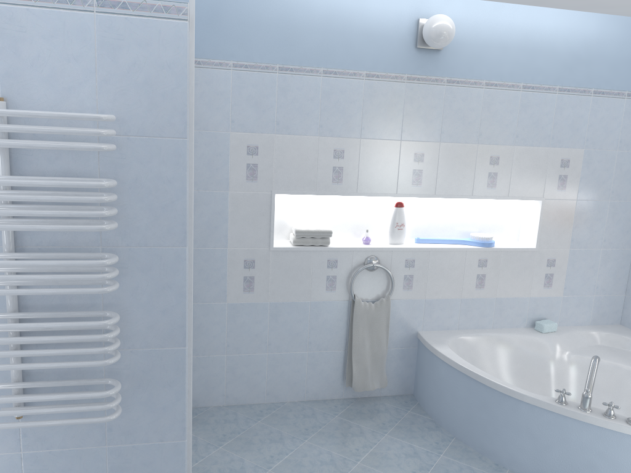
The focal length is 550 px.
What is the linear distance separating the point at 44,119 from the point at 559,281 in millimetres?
3319

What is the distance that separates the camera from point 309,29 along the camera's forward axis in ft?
9.95

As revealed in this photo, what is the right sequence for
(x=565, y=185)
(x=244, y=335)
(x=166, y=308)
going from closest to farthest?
(x=166, y=308)
(x=244, y=335)
(x=565, y=185)

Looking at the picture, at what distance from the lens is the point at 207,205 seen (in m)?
3.11

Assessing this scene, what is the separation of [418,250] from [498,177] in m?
0.69

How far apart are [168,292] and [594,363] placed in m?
2.16

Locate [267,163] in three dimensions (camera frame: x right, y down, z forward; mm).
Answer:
(-274, -419, 3132)

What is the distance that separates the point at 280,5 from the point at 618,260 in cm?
282

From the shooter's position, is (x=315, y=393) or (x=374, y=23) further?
(x=315, y=393)

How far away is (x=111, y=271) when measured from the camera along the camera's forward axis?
1.60 meters

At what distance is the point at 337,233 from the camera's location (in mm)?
3513

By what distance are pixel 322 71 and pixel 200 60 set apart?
68cm

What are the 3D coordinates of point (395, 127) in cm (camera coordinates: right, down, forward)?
(48, -65, 325)

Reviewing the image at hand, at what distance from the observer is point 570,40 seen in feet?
11.1

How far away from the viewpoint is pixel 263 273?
326 cm

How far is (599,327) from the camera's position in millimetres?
3806

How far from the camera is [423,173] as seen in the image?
3349mm

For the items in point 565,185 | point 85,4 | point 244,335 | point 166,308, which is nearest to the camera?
point 85,4

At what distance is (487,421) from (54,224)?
2.42m

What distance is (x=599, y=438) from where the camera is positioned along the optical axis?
2.59 meters

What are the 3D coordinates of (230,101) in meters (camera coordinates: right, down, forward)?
(-0.47, -0.75, 3.02)

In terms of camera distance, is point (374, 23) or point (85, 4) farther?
point (374, 23)

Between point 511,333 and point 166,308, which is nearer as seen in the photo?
point 166,308
